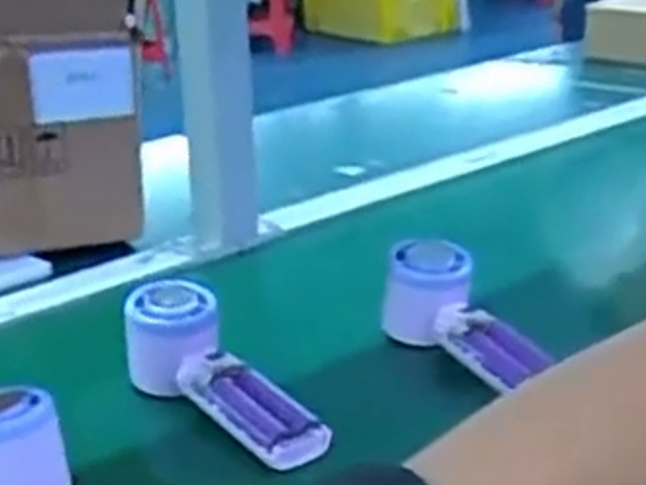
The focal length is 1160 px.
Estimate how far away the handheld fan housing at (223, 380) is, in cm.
68.7
